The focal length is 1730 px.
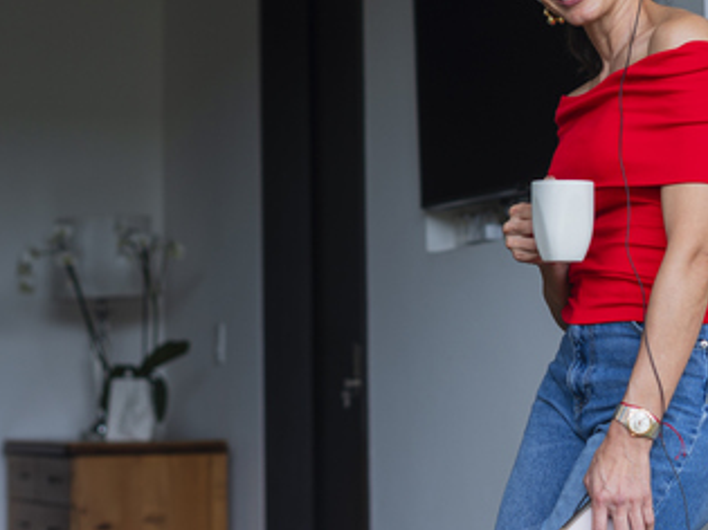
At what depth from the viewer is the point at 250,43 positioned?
5.43 metres

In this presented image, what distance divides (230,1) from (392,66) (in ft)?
4.30

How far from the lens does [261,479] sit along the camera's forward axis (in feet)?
17.0

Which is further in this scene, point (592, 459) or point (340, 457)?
point (340, 457)

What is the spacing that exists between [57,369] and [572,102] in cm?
419

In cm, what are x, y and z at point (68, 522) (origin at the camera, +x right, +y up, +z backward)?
(-85, -77, -528)

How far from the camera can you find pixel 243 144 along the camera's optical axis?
545 cm

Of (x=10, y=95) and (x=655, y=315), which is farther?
(x=10, y=95)

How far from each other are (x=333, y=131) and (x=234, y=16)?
641 millimetres

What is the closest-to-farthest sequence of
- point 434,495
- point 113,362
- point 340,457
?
point 434,495
point 340,457
point 113,362

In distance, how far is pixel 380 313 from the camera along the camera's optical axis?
180 inches

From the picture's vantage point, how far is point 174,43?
619 centimetres

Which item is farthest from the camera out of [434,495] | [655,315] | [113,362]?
[113,362]

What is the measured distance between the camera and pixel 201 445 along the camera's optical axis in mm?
5385

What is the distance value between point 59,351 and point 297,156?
1.36 m

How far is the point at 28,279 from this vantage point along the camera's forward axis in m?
5.99

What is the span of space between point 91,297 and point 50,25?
3.33 feet

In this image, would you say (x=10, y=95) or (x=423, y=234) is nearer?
(x=423, y=234)

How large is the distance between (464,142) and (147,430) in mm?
2082

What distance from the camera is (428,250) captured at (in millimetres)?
4281

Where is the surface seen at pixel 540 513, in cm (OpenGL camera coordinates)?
(23, -30, -210)

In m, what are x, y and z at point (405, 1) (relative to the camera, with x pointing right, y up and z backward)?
(0.13, 0.67, -4.39)

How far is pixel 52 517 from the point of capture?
17.9 ft
